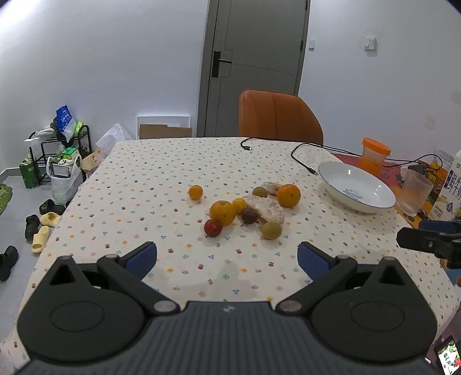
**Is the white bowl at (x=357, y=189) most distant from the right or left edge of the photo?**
left

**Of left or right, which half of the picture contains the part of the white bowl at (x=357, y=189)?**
right

